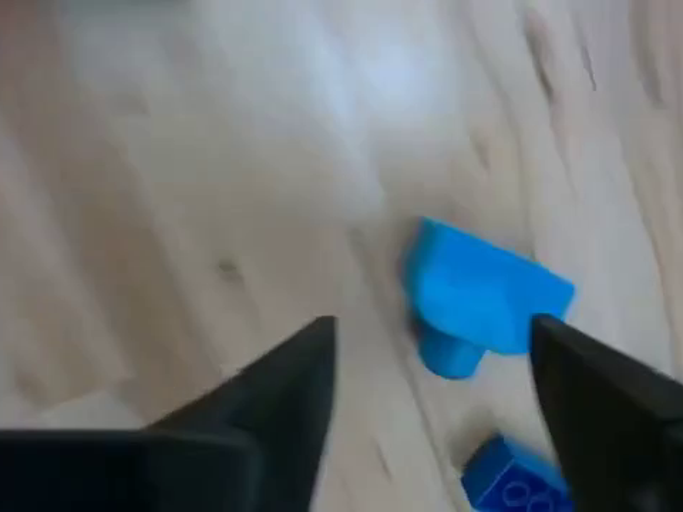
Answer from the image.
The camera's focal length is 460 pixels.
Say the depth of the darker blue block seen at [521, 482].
~20.5 cm

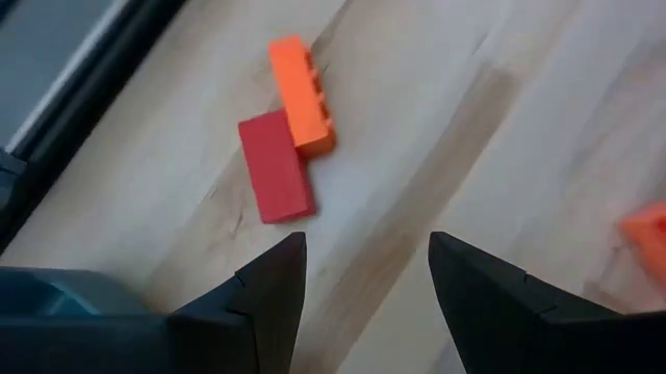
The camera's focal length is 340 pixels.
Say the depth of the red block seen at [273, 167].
~18.8 cm

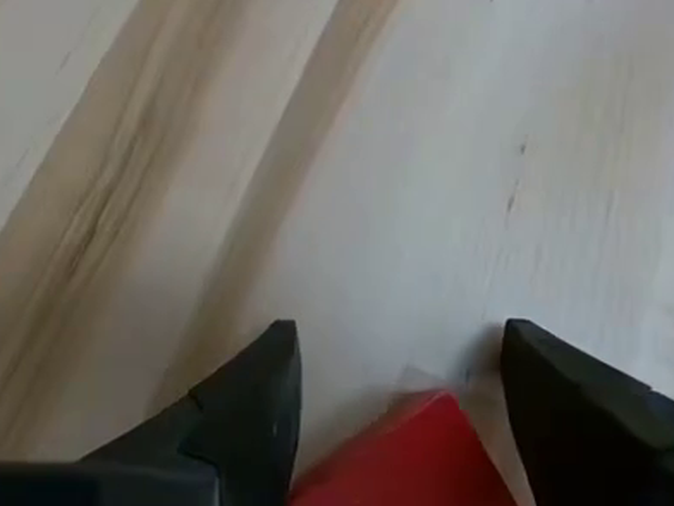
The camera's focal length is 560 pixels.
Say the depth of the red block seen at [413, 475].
~9.3 cm

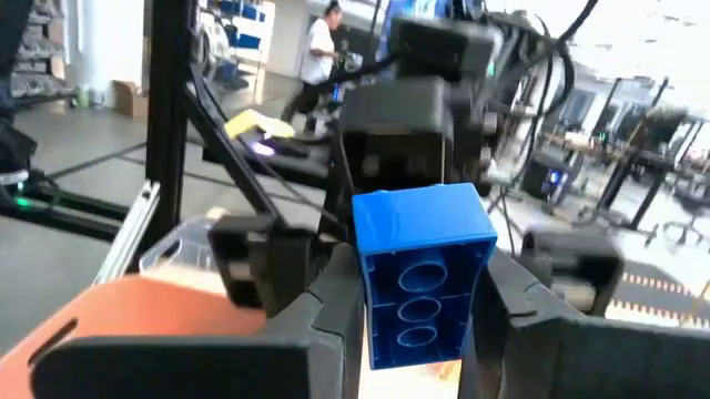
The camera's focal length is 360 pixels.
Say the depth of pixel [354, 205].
~8.7 cm

